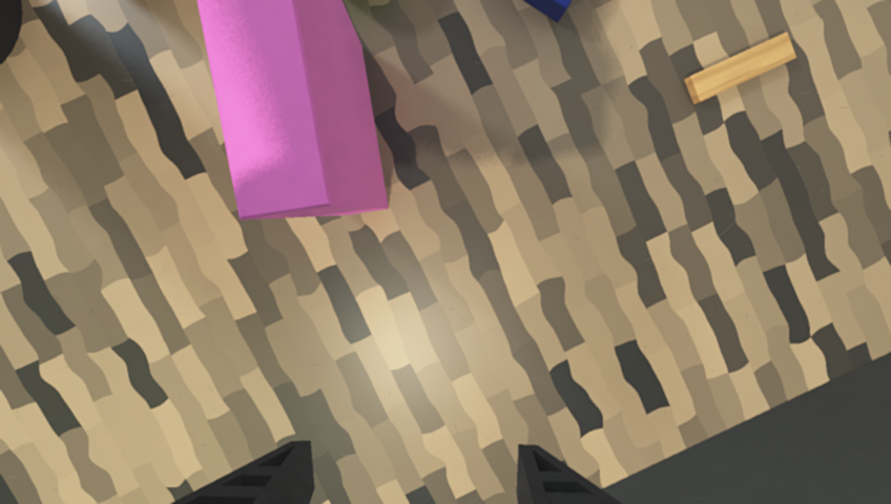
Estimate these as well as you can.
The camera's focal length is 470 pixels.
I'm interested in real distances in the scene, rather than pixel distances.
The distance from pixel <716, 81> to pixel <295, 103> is 271 millimeters.
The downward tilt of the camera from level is 85 deg.
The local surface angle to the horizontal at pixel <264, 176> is 0 deg.
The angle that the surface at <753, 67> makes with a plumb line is 90 deg.
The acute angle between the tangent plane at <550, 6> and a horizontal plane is 90 deg.
